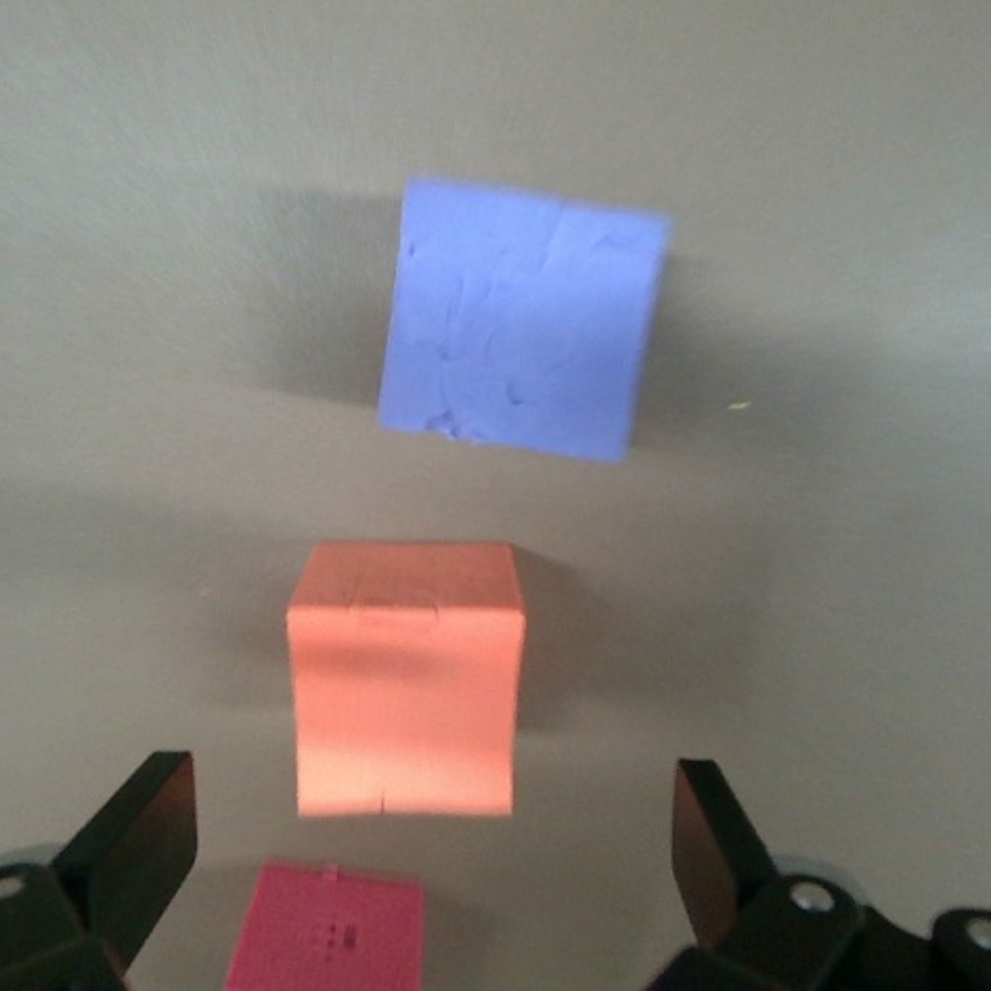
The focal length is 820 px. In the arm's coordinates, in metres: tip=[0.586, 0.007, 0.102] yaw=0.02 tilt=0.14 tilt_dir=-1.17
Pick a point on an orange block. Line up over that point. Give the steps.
Orange block: pixel (407, 675)
Spot straight below the gripper: (436, 684)
Offset right in the image ≈ -0.007 m
Offset up in the image ≈ 0.003 m
Image right, in the arm's axes = (cos(yaw), sin(yaw)) = (cos(0.02), sin(0.02)) = (1.000, 0.020)
Image up, in the arm's axes = (-sin(yaw), cos(yaw)) = (-0.020, 1.000)
Move = offset right × image right + offset up × image up = -0.007 × (1.000, 0.020) + 0.003 × (-0.020, 1.000) = (-0.007, 0.003) m
Goal = tip + move = (0.586, 0.007) + (-0.007, 0.003) = (0.579, 0.010) m
Distance to move = √((-0.007)² + 0.003²) = 0.008 m
Lined up to begin with (within 0.02 m)? 0.008 < 0.02, so yes
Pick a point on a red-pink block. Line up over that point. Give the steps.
Red-pink block: pixel (332, 933)
Spot straight below the gripper: (436, 684)
Offset right in the image ≈ -0.038 m
Offset up in the image ≈ -0.103 m
Image right, in the arm's axes = (cos(yaw), sin(yaw)) = (cos(0.02), sin(0.02)) = (1.000, 0.020)
Image up, in the arm's axes = (-sin(yaw), cos(yaw)) = (-0.020, 1.000)
Move = offset right × image right + offset up × image up = -0.038 × (1.000, 0.020) + (-0.103) × (-0.020, 1.000) = (-0.036, -0.104) m
Goal = tip + move = (0.586, 0.007) + (-0.036, -0.104) = (0.550, -0.097) m
Distance to move = √((-0.036)² + (-0.104)²) = 0.110 m
Lined up to begin with (within 0.02 m)? 0.110 ≥ 0.02, so no
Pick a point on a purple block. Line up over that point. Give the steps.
Purple block: pixel (526, 317)
Spot straight below the gripper: (436, 684)
Offset right in the image ≈ 0.024 m
Offset up in the image ≈ 0.097 m
Image right, in the arm's axes = (cos(yaw), sin(yaw)) = (cos(0.02), sin(0.02)) = (1.000, 0.020)
Image up, in the arm's axes = (-sin(yaw), cos(yaw)) = (-0.020, 1.000)
Move = offset right × image right + offset up × image up = 0.024 × (1.000, 0.020) + 0.097 × (-0.020, 1.000) = (0.022, 0.097) m
Goal = tip + move = (0.586, 0.007) + (0.022, 0.097) = (0.608, 0.104) m
Distance to move = √(0.022² + 0.097²) = 0.099 m
Lined up to begin with (within 0.02 m)? 0.099 ≥ 0.02, so no
